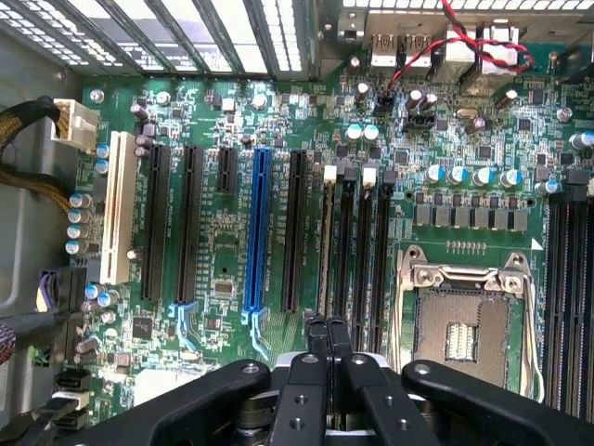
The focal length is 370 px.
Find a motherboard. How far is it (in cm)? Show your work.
Pixel: (251, 208)
Edges: (70, 250), (546, 226)
Span in pixels = √((546 - 70)² + (250 - 226)²) = 477 px
Actual span ≈ 26.9 cm
Distance from the camera = focal length × actual span / span in pixels = 370 × 26.9 / 477 = 20.9 cm
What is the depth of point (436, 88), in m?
0.205
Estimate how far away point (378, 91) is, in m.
0.207
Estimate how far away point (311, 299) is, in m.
0.207
